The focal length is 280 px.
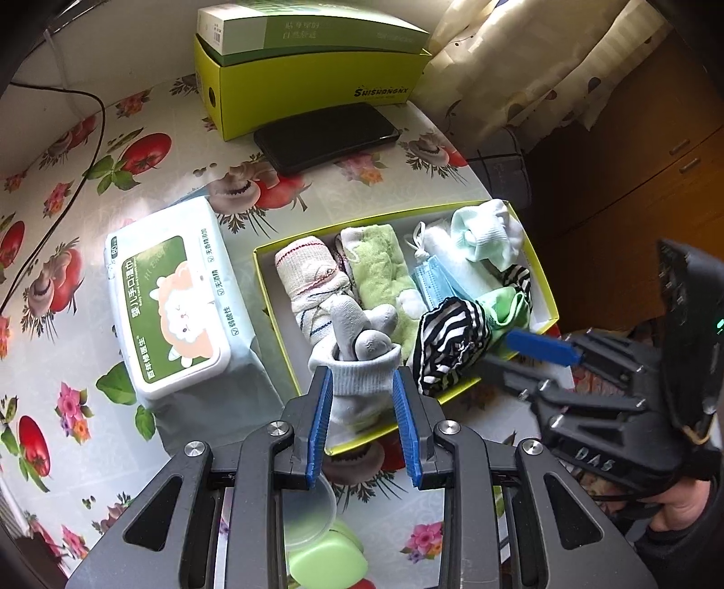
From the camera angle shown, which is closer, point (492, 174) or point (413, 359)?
point (413, 359)

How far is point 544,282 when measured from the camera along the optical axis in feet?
0.880

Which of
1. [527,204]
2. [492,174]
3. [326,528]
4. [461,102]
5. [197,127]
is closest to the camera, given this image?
[326,528]

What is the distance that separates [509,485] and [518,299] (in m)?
0.173

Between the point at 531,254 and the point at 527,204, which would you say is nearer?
the point at 531,254

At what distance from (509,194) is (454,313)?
593 millimetres

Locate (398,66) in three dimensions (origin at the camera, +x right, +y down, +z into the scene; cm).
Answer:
(4.9, -30.1, 25.5)

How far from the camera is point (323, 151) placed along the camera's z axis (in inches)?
10.16

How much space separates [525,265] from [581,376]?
2.482ft

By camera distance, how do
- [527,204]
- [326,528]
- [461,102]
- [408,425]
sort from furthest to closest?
1. [527,204]
2. [461,102]
3. [326,528]
4. [408,425]

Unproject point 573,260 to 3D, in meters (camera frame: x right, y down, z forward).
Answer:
(0.747, -0.154, 0.757)

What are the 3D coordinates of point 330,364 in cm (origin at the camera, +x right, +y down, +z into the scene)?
(-1.7, 3.4, 15.5)

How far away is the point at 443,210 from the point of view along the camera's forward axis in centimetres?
25.2

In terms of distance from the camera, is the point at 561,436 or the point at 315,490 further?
the point at 315,490

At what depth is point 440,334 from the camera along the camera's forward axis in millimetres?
193

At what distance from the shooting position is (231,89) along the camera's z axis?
18.1cm

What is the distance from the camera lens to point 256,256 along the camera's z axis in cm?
18.6

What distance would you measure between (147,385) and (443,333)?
194 millimetres

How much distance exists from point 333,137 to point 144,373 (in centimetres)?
28.4

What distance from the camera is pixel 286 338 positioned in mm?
190

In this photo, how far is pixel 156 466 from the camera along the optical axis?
15.0cm

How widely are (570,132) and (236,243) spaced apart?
939 mm

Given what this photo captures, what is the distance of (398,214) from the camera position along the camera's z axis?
0.231 m
